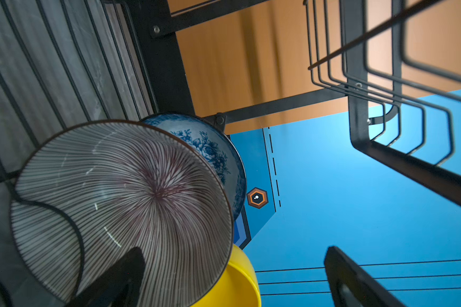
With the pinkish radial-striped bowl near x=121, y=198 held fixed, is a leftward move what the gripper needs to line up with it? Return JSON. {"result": true}
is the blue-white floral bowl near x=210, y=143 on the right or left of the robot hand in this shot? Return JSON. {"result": "left"}
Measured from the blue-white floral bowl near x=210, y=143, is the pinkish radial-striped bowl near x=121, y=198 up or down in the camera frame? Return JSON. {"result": "down"}
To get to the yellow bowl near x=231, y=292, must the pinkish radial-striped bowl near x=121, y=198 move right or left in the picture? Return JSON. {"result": "right"}
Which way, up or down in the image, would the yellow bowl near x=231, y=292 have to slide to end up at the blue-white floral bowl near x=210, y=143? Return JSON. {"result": "up"}
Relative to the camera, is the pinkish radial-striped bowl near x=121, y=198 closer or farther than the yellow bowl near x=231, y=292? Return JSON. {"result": "closer"}
